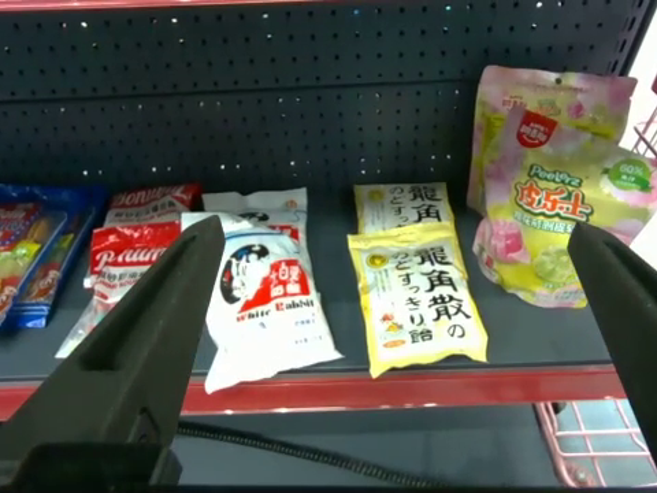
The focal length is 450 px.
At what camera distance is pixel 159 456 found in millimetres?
64

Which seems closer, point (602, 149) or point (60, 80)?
point (602, 149)

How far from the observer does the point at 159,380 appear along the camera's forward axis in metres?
0.089

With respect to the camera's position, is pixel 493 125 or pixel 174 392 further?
pixel 493 125

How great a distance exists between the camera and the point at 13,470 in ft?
0.214

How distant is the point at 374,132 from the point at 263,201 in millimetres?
150

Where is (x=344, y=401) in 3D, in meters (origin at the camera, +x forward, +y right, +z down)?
(0.399, 0.014, 0.138)

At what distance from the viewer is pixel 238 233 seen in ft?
1.444

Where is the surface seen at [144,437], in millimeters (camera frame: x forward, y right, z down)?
(83, -33, 34)

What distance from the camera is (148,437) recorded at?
3.33 inches

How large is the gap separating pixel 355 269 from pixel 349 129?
0.155 m

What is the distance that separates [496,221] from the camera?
42.7 cm

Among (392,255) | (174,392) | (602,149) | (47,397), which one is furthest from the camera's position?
(392,255)

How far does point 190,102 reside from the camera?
0.480m

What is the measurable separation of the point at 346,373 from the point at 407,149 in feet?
0.861

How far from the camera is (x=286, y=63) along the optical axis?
447 mm

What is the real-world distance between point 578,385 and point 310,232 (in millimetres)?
315

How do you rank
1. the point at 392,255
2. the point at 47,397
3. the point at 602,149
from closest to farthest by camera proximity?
the point at 47,397
the point at 602,149
the point at 392,255

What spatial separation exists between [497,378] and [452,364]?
0.043m

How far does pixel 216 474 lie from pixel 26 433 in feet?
2.154

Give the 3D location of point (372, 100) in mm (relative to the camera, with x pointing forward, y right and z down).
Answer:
(472, 47, -152)

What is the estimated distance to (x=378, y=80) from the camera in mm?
456

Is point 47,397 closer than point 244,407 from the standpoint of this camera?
Yes
